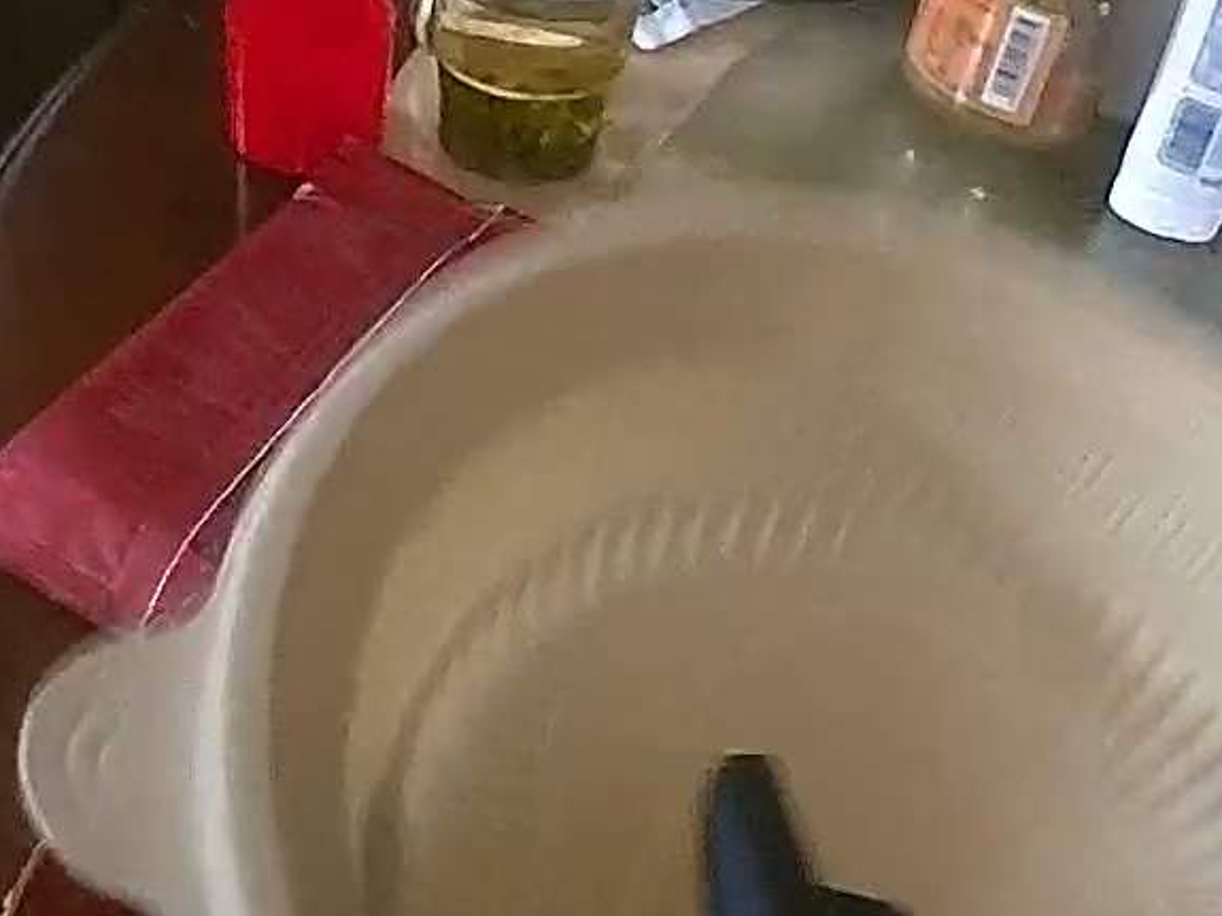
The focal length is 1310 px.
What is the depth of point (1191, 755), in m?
0.14
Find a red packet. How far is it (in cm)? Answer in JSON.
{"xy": [245, 385], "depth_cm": 30.3}
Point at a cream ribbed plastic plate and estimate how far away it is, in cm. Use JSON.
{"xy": [883, 587], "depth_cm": 15.0}
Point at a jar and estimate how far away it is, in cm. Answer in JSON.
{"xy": [1031, 3], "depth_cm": 36.4}
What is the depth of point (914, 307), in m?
0.15
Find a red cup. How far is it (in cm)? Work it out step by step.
Position in the image: (309, 71)
Edges: (224, 83), (389, 83)
Span in pixels = 389 - 224 = 165 px
True span ≈ 5.1 cm
Depth = focal length × true span / span in pixels = 1310 × 5.1 / 165 = 40.5 cm
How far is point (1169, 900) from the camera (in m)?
0.14
